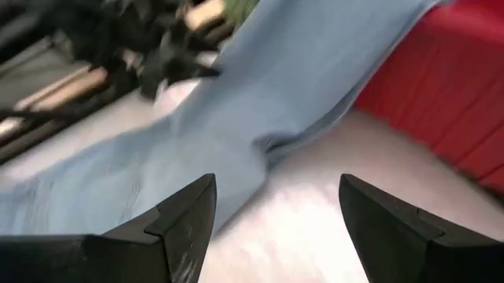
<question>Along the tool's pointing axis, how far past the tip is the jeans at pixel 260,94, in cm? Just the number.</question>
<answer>32.6</answer>
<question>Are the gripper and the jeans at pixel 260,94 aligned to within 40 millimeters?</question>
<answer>yes</answer>
